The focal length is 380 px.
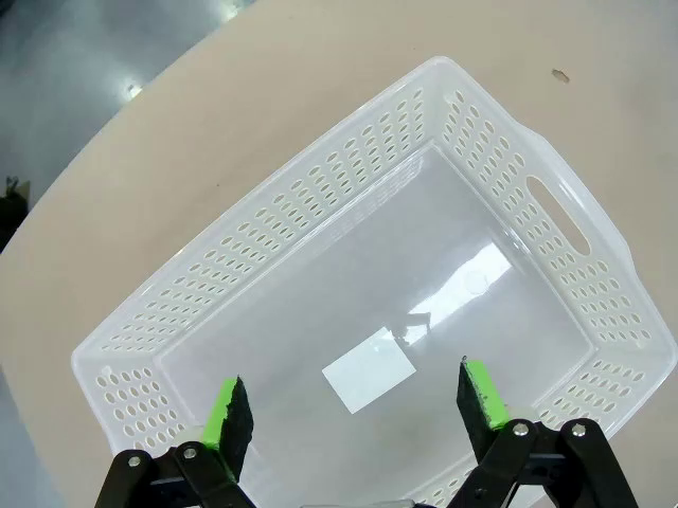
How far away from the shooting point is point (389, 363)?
23.5cm

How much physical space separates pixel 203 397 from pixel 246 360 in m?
0.045

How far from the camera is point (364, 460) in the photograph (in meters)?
0.228

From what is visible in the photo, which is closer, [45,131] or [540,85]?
[540,85]

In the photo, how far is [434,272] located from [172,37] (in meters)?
1.585

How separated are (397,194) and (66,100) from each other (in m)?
1.850

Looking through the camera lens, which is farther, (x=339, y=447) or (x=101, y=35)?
(x=101, y=35)

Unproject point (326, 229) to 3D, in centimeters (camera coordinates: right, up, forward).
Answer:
(-0.7, 2.0, 25.2)

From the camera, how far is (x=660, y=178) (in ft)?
0.718

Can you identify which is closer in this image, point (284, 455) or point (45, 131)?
point (284, 455)

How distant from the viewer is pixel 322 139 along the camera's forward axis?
0.176 meters

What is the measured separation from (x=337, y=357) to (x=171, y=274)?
11.5cm

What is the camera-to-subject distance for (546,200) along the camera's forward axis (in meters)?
0.231

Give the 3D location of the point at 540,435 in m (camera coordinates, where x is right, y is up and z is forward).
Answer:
(0.055, -0.048, 0.087)

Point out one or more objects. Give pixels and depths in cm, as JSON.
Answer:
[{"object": "basket", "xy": [319, 212], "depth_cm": 23.6}]

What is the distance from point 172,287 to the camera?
0.655 feet

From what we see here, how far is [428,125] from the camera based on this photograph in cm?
22.7

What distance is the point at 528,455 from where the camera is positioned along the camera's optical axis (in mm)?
77
